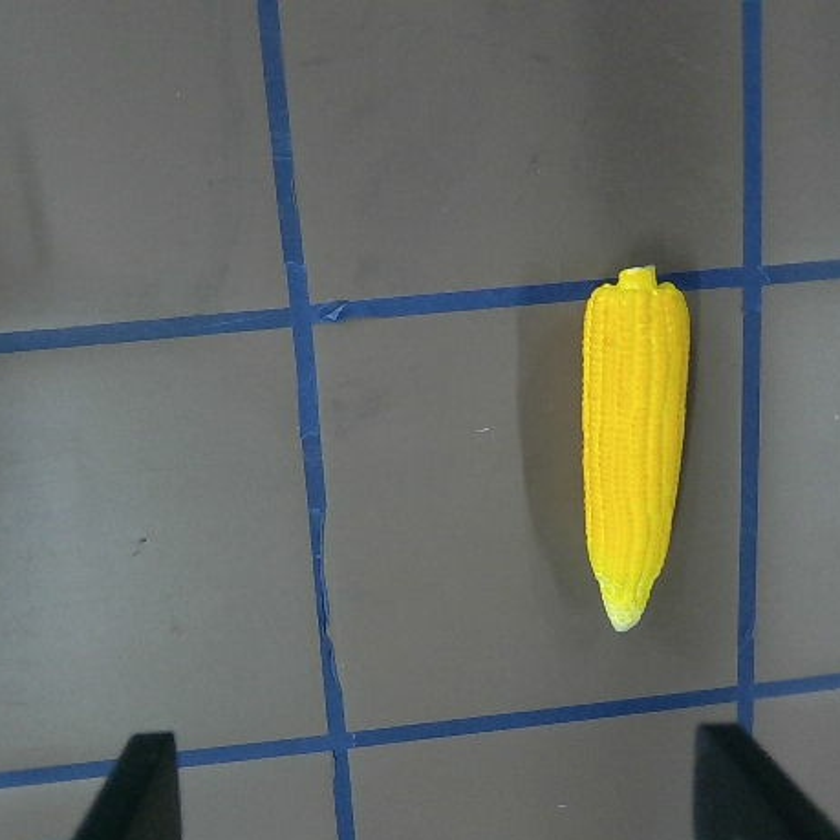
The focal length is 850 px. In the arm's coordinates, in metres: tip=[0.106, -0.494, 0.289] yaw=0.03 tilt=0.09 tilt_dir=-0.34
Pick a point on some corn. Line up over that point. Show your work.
Corn: pixel (639, 315)
Spot straight below the gripper: (349, 477)
Gap right in the image ≈ 0.136 m
Gap up in the image ≈ 0.081 m
Image right, in the arm's axes = (cos(yaw), sin(yaw)) = (cos(0.03), sin(0.03)) = (1.000, 0.030)
Image up, in the arm's axes = (-sin(yaw), cos(yaw)) = (-0.030, 1.000)
Move = gap right · image right + gap up · image up = 0.136 · (1.000, 0.030) + 0.081 · (-0.030, 1.000) = (0.134, 0.085) m
Target = tip + move = (0.106, -0.494) + (0.134, 0.085) = (0.240, -0.409) m
Length of the move = √(0.134² + 0.085²) = 0.159 m
Already lined up (within 0.02 m)? 0.159 ≥ 0.02, so no
